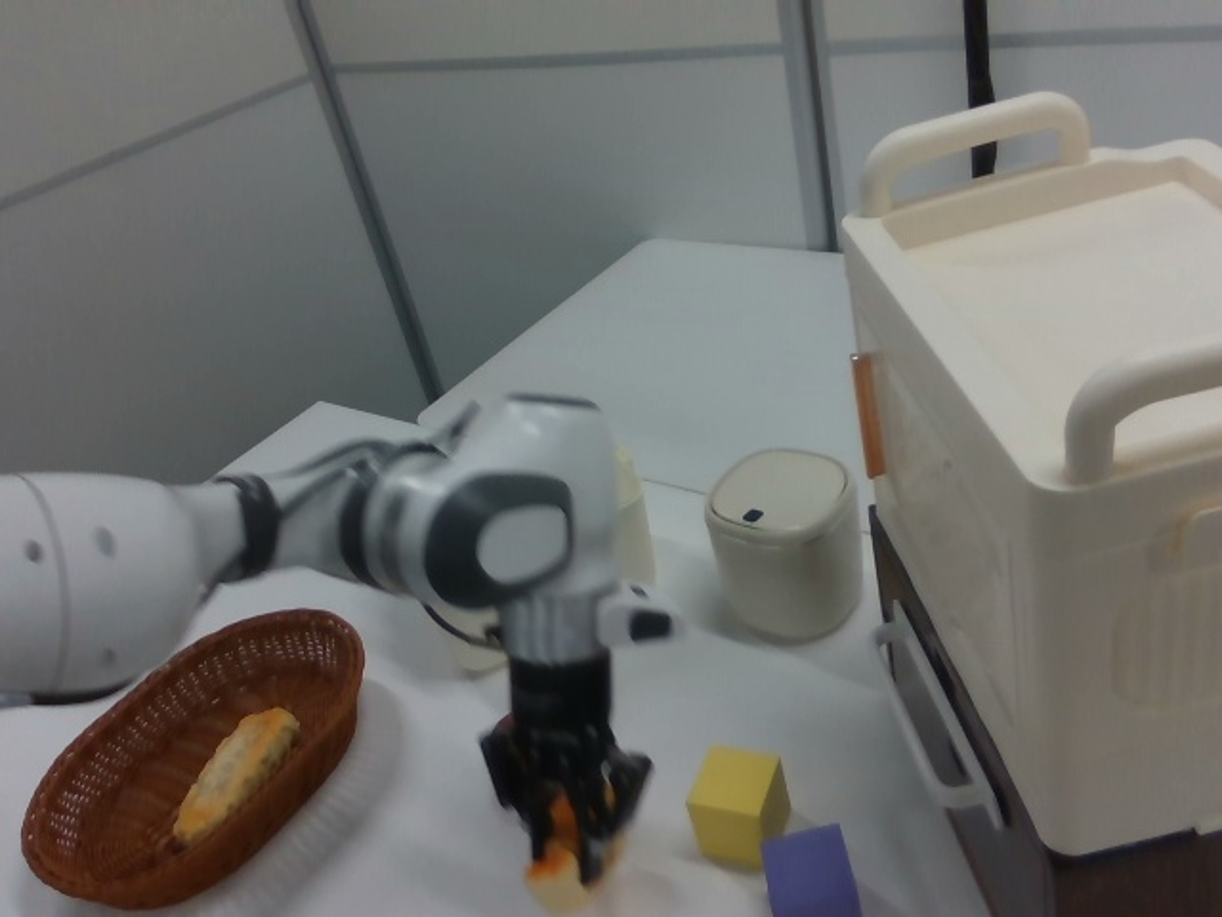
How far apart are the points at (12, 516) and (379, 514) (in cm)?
23.4
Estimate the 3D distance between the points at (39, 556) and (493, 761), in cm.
42.7
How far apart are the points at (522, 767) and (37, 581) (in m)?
0.449
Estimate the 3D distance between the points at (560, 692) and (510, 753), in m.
0.100
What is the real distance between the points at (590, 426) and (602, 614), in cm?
12.7
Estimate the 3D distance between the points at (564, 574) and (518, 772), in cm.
19.7
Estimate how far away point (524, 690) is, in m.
0.798
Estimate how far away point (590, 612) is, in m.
0.780
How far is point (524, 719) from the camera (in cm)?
80.2
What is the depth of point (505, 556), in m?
0.702
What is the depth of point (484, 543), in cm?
69.1
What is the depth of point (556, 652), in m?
0.777
